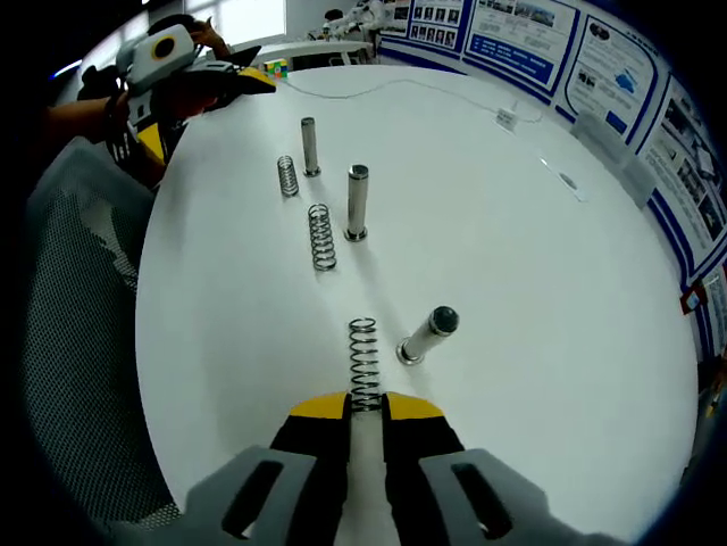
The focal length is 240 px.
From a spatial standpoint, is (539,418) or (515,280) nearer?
(539,418)

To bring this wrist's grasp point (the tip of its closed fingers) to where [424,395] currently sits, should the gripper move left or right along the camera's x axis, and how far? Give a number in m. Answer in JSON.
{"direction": "right", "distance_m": 0.028}

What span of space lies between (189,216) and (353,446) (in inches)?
9.25

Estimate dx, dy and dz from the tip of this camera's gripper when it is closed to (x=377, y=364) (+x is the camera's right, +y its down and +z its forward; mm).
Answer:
(2, -14, 5)

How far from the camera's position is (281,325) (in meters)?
0.138

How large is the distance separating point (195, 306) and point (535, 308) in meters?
0.254

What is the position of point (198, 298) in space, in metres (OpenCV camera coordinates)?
(-0.121, 0.013, 0.141)

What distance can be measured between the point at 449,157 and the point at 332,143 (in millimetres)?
137

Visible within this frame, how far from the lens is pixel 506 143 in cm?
29.8

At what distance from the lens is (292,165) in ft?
0.681

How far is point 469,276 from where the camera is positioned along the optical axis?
0.164 meters

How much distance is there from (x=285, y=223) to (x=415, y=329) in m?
0.124

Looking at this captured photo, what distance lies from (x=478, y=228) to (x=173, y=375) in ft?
0.866

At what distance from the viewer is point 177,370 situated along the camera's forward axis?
11.5 centimetres

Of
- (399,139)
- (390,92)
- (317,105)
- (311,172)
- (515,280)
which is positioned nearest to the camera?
(515,280)

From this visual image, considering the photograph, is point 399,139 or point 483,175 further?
point 399,139

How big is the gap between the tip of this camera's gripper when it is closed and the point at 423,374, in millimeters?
29

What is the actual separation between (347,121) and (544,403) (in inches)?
14.81

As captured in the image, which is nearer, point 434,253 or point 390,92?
point 434,253

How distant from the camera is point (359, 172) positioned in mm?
123

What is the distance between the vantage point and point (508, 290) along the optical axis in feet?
0.528

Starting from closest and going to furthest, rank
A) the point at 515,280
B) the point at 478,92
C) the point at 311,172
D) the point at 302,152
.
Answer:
the point at 515,280 → the point at 311,172 → the point at 302,152 → the point at 478,92

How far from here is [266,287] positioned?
0.150m

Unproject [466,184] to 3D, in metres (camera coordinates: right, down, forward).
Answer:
(0.102, -0.099, 0.219)

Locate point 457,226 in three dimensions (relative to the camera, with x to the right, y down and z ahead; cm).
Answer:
(7.5, -4.5, 18.7)

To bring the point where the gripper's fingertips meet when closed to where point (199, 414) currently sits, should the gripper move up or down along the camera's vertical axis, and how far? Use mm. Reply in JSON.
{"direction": "down", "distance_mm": 21}

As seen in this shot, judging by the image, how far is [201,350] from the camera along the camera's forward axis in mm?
124
